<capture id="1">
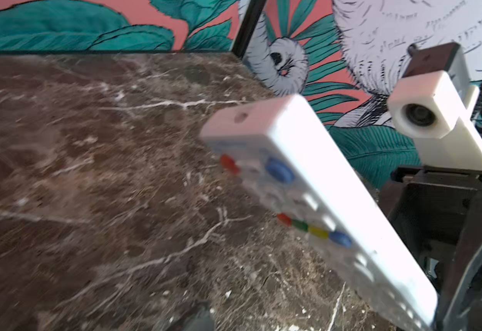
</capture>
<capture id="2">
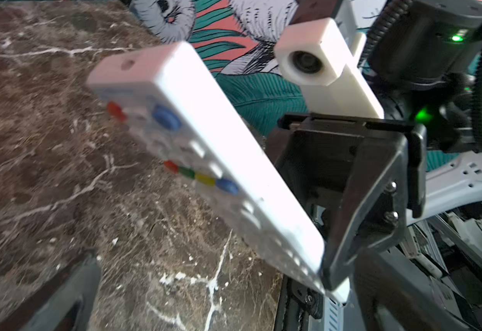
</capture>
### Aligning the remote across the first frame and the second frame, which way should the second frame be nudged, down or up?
down

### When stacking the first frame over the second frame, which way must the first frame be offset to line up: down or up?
up

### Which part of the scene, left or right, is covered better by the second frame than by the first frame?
right

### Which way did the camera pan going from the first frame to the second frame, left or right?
right

